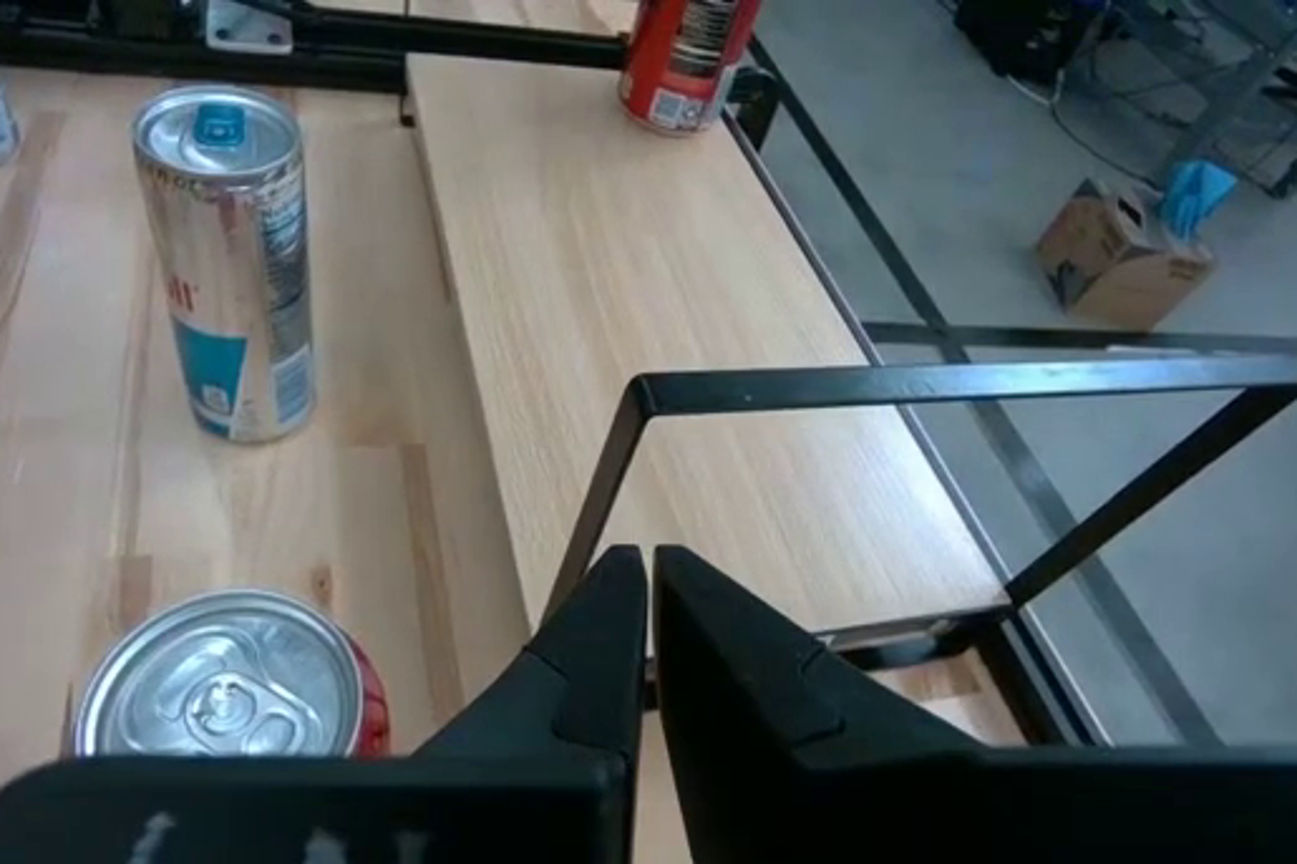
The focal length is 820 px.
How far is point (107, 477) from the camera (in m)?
0.33
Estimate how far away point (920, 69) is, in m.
2.93
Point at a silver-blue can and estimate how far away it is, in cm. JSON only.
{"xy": [230, 263], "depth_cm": 27.6}
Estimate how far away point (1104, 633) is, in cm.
147.6
